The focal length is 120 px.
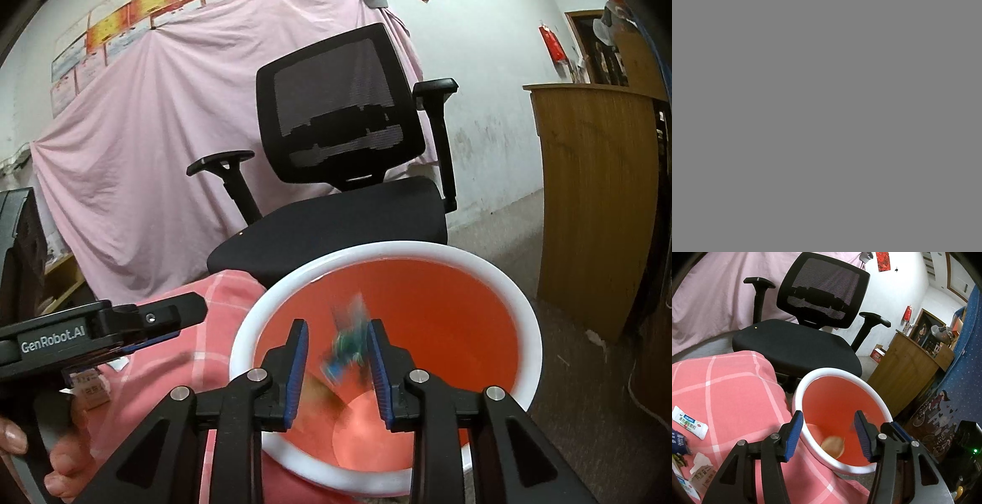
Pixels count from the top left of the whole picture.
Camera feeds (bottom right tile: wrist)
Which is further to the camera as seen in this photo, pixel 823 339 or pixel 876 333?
pixel 876 333

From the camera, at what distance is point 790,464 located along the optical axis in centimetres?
10.9

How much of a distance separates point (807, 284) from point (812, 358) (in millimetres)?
488

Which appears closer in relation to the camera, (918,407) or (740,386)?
(740,386)

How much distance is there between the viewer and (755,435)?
114 millimetres

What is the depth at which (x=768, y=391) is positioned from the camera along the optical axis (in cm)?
17.3

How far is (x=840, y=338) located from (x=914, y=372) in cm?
56.3

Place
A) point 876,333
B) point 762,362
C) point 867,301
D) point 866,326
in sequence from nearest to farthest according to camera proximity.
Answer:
1. point 762,362
2. point 866,326
3. point 867,301
4. point 876,333

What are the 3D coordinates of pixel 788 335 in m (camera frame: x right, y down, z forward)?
(-0.151, -0.184, 0.419)

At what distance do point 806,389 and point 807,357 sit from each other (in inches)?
5.46

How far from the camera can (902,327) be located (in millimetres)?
2384

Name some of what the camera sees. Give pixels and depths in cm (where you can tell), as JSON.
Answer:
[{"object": "black office chair", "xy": [798, 345], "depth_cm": 39.0}, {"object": "wooden cabinet", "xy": [904, 368], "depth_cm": 71.3}, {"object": "pink checked blanket", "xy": [730, 391], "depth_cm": 13.2}, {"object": "white sachet", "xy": [689, 423]}, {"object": "torn paper packet", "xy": [701, 474]}, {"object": "dark blue packet", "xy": [678, 442]}]

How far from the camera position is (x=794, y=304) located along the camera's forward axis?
1.839ft

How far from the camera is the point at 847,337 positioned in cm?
151.9

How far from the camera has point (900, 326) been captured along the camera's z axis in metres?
2.25

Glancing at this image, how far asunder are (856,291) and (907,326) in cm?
314.3

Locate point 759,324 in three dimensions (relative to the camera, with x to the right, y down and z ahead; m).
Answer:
(-0.283, -0.243, 0.395)

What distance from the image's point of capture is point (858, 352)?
1982 millimetres
